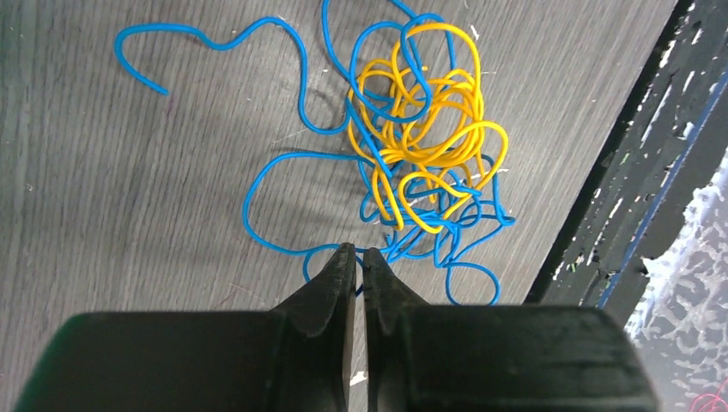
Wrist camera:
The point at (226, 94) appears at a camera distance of 14 cm.
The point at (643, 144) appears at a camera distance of 23 cm.
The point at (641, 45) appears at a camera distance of 21 cm.
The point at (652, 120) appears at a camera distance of 23 cm.
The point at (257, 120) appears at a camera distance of 15 cm.
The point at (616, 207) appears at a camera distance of 24 cm.
